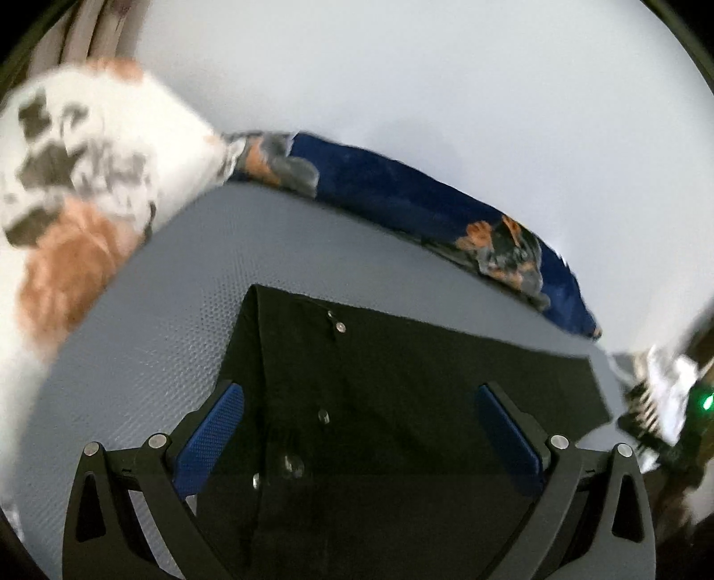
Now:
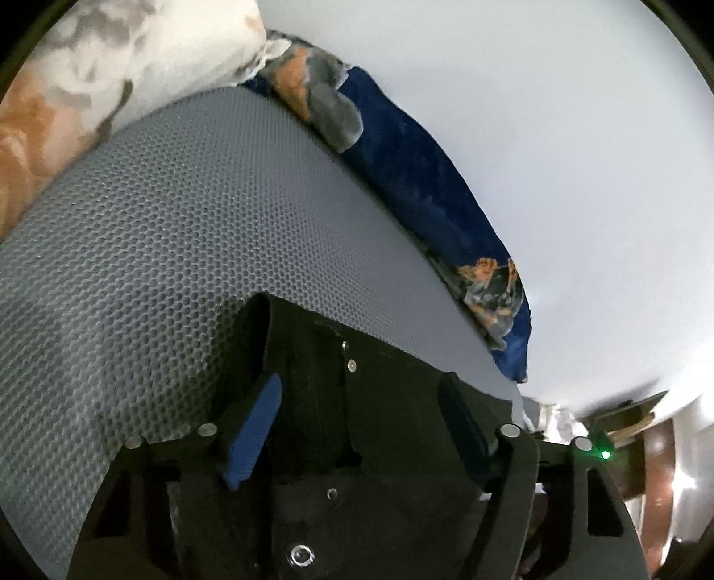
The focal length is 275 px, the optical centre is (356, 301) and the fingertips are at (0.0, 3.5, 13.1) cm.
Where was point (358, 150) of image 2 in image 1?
[321, 188]
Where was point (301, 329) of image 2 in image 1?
[287, 309]
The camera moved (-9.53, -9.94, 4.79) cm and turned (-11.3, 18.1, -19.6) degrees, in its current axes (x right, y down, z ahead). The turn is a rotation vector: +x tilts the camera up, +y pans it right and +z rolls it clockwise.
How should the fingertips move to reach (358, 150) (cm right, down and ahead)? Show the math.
In image 1: (321, 188)
Lens distortion: large, but it has little effect on this depth
Without the rotation = (321, 188) rotated by (11.3, -18.1, 19.6) degrees = (278, 84)
Parallax in x = 278 - 358 = -80 px
Pixels from centre = 278 - 356 = -78 px
Depth = (focal length * move right - pixels from centre * move ahead) / parallax = (275 * (-9.53) - (-78) * 4.79) / (-80) = (-2620.75 - (-373.62)) / (-80) = -2247.13 / (-80) = 28.1 cm
Right of the camera ≈ 0.1 cm
Down from the camera ≈ -17.3 cm
Offset = (right, down, depth) - fingertips = (0.1, -17.3, 28.1) - (0.0, 3.5, 13.1) = (0.1, -20.8, 15.0) cm
Between the fingers? no
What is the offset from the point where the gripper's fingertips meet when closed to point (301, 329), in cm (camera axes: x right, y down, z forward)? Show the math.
In image 1: (287, 309)
Lens distortion: small
Without the rotation = (287, 309) rotated by (11.3, -18.1, 19.6) degrees = (193, 208)
Parallax in y = 208 - 329 = -121 px
Pixels from centre = 208 - 301 = -93 px
Depth = (focal length * move down - pixels from centre * move ahead) / parallax = (275 * (-9.94) - (-93) * 4.79) / (-121) = (-2733.5 - (-445.47)) / (-121) = -2288.03 / (-121) = 18.9 cm
Right of the camera = (x - centre x) * depth / focal length = (301 - 356) * 18.9 / 275 = -3.8 cm
Down from the camera = (y - centre y) * depth / focal length = (329 - 301) * 18.9 / 275 = 1.9 cm
Offset = (right, down, depth) - fingertips = (-3.8, 1.9, 18.9) - (0.0, 3.5, 13.1) = (-3.8, -1.6, 5.8) cm
Between the fingers? no
